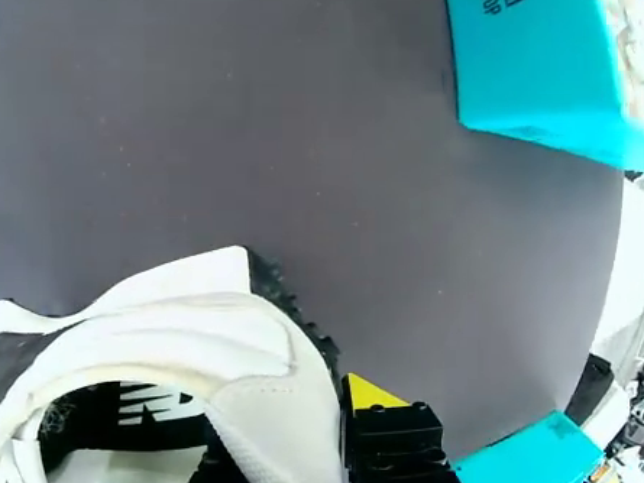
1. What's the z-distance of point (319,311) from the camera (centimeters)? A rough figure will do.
23 centimeters from the camera.
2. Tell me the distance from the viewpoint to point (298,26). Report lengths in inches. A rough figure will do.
The camera is 7 inches from point (298,26).
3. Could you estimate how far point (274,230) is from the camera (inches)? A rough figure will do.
The camera is 8 inches from point (274,230).
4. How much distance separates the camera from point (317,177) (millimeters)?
Roughly 204 millimeters.
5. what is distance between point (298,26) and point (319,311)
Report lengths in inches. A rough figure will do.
They're about 8 inches apart.
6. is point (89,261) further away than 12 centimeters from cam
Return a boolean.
True
